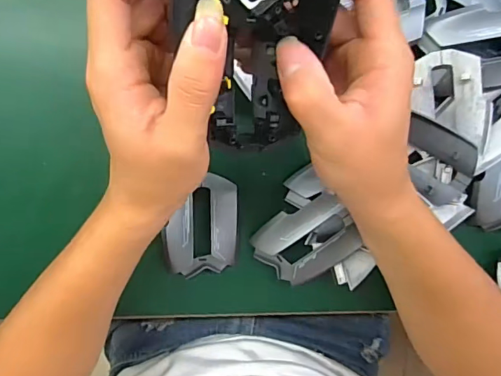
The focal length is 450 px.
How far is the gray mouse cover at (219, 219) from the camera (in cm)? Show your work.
Opposite edges: (209, 172), (209, 271)
Physical size ≈ 7.7 cm
Size in pixels = 271 - 172 = 99 px
Depth = focal length * physical size / size in pixels = 450 * 7.7 / 99 = 35.0 cm
